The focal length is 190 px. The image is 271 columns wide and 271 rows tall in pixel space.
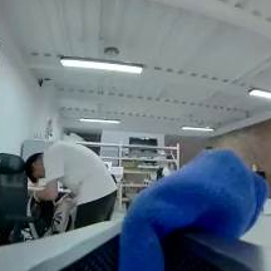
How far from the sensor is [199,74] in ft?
11.468

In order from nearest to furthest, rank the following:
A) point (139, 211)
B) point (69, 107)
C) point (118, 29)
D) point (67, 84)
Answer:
1. point (139, 211)
2. point (118, 29)
3. point (67, 84)
4. point (69, 107)

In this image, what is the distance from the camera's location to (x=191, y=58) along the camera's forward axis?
3002 millimetres

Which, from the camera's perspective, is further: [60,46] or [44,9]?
[60,46]

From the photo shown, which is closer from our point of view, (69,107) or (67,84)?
(67,84)

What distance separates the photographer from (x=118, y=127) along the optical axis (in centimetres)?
488.2

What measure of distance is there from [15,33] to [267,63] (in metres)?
4.249

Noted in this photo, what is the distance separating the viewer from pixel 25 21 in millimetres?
2212

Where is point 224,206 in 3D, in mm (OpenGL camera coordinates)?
(42, -34, -82)

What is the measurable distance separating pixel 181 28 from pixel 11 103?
2763 millimetres

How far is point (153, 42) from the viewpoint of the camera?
8.757ft

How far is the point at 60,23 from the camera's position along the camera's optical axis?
7.553 ft

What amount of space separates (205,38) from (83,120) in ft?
11.740

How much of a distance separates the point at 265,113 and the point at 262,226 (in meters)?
3.042

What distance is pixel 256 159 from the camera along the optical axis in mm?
4665

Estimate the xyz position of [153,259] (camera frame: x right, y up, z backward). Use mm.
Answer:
(7, -54, -75)

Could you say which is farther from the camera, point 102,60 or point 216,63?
point 216,63

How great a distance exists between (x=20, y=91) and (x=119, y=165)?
270.1 centimetres

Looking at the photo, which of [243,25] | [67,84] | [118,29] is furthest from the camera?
[67,84]

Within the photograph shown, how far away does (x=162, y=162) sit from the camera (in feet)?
15.344

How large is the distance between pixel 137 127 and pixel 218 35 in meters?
3.064

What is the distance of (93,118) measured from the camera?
488.6 centimetres

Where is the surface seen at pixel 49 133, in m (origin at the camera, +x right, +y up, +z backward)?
(-1.888, 0.036, -3.971)
